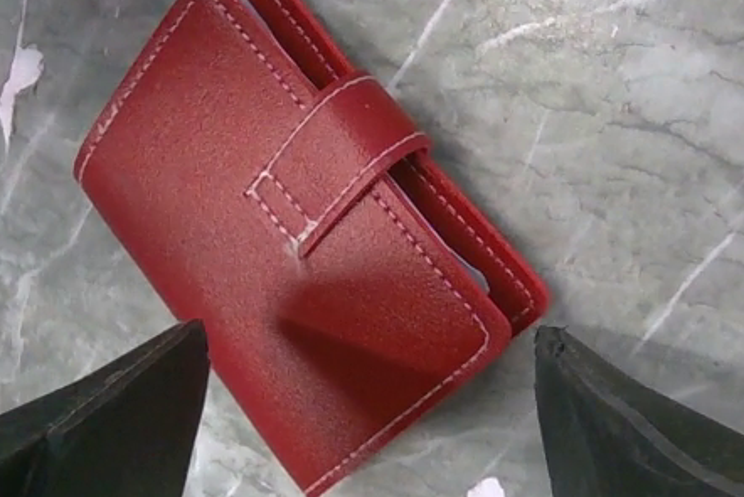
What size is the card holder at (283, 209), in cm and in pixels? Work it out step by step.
Actual size ≈ 10.3 cm
Opposite edges: (150, 39), (435, 403)
Size in pixels = √((435 - 150)² + (403 - 39)²) = 462 px
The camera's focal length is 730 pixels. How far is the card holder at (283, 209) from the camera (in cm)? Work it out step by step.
Depth = focal length · actual size / size in pixels = 730 · 10.3 / 462 = 16.3 cm
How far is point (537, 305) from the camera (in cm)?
15.0
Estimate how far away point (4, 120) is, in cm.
22.1
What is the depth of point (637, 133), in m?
0.145
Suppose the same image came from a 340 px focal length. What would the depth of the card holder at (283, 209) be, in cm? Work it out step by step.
Depth = focal length · actual size / size in pixels = 340 · 10.3 / 462 = 7.6 cm
